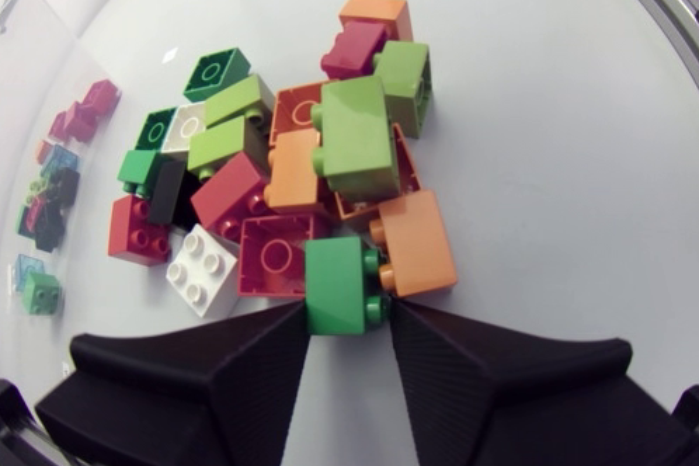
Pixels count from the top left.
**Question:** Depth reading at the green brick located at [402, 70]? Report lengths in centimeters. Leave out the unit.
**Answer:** 11.7

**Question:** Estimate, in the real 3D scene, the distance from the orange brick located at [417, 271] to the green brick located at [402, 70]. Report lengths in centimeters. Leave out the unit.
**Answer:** 7.9

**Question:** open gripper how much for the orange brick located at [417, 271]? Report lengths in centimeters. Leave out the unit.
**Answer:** 1.9

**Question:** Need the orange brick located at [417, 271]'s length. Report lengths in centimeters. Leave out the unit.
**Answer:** 3.1

